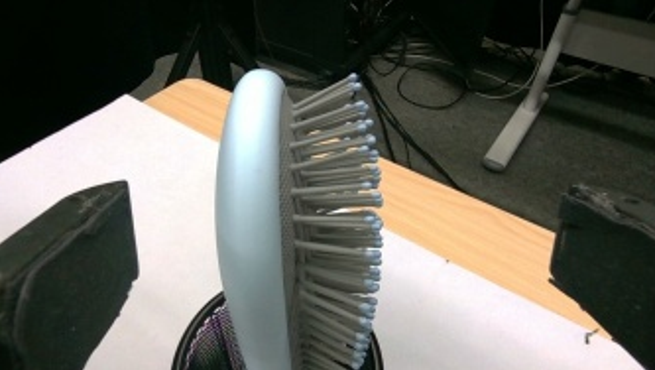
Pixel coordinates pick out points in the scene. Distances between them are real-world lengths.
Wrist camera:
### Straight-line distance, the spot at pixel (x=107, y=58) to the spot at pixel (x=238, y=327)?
~139.9 cm

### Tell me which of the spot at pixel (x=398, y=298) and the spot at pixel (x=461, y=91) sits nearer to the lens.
the spot at pixel (x=398, y=298)

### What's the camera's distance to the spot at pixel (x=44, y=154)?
~40.9 cm

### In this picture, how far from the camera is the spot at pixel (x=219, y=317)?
~20.7 cm

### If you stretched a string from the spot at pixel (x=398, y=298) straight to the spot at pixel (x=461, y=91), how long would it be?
~149.4 cm

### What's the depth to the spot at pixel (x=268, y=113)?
~9.5 cm

